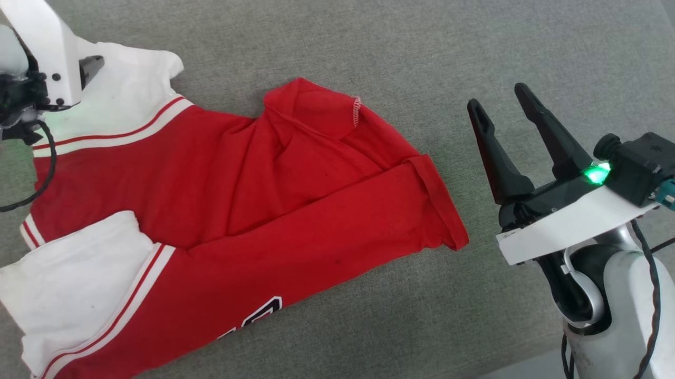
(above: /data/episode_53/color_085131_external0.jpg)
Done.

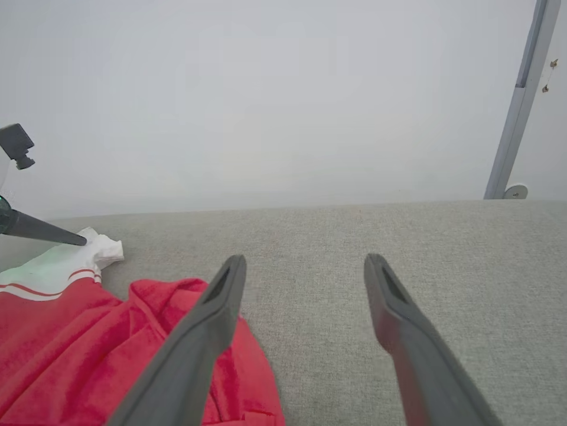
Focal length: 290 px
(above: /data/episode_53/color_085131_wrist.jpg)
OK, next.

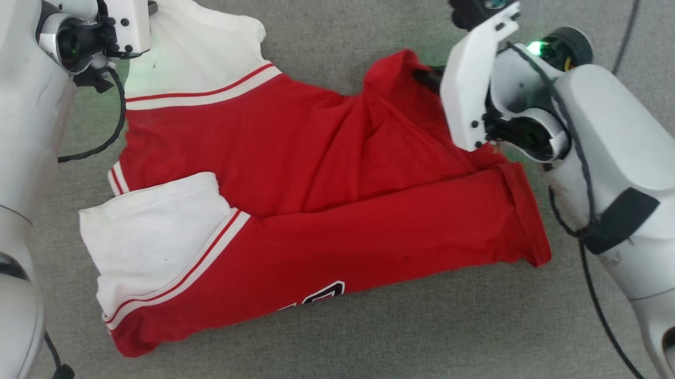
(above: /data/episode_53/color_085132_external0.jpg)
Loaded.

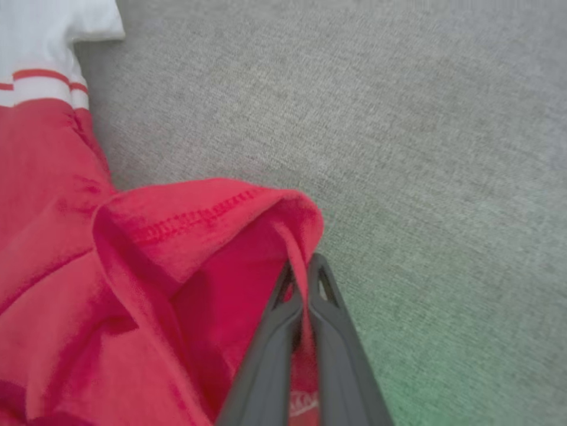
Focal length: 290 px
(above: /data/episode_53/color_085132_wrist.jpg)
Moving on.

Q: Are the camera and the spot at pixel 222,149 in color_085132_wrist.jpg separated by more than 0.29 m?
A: no
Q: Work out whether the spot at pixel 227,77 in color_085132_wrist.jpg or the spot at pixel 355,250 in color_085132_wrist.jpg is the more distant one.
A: spot at pixel 227,77 in color_085132_wrist.jpg
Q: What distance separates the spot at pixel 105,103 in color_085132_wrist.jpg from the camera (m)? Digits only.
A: 0.158
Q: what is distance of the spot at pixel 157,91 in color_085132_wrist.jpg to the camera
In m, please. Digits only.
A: 0.154
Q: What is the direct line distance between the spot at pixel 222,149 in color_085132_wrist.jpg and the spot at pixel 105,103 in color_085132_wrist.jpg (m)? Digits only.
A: 0.074
